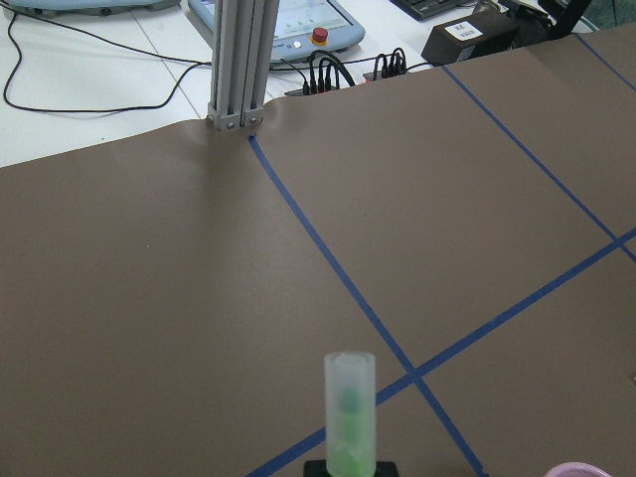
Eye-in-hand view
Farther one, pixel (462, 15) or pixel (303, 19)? pixel (462, 15)
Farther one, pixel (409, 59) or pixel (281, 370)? pixel (409, 59)
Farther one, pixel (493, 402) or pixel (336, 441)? pixel (493, 402)
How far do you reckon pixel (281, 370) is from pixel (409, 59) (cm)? 77.4cm
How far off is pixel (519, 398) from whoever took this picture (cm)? 47.4cm
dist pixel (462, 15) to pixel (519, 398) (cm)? 97.9cm
